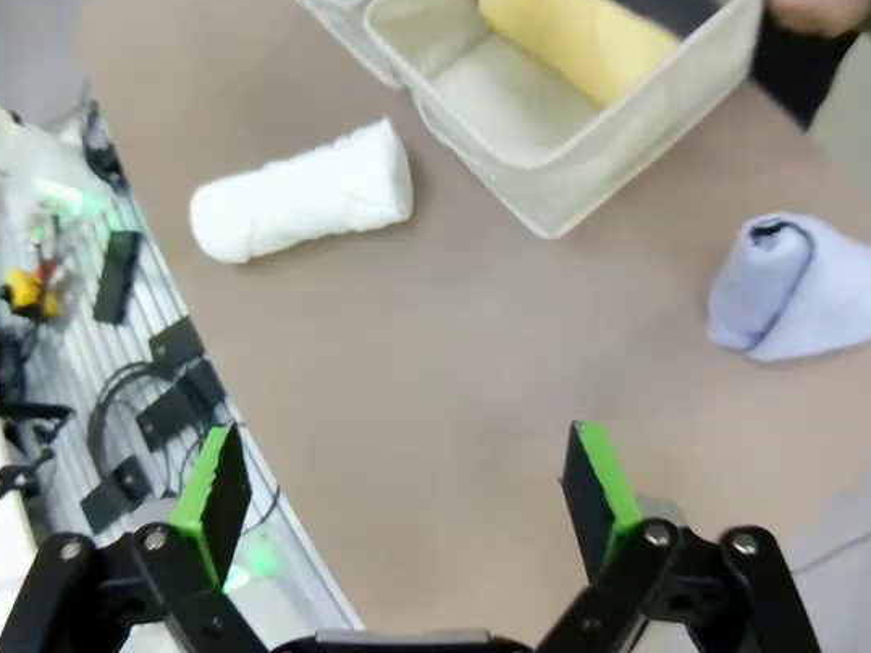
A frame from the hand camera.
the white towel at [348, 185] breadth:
76 mm
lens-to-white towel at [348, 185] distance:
495 mm
